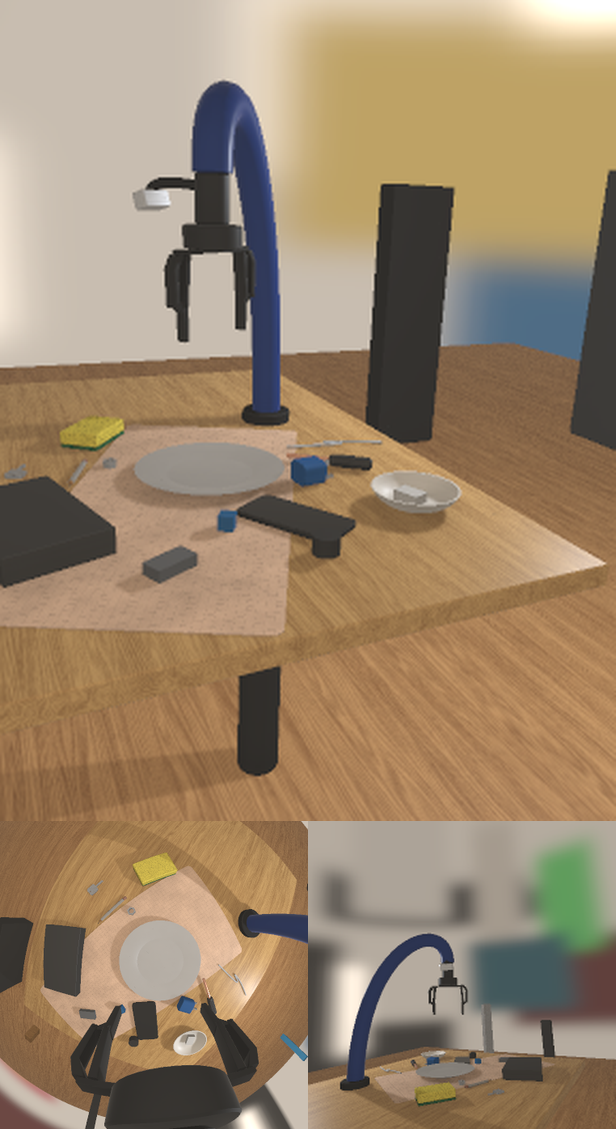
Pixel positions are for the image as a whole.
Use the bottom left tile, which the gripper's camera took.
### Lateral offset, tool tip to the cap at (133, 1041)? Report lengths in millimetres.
left by 74 mm

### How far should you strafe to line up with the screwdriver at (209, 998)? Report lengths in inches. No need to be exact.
right by 6 in

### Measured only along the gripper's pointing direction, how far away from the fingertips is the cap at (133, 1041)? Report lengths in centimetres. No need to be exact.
19 cm

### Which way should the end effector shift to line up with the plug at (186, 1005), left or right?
right

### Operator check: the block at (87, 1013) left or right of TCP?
left

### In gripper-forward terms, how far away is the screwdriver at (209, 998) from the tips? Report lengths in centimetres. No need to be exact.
20 cm

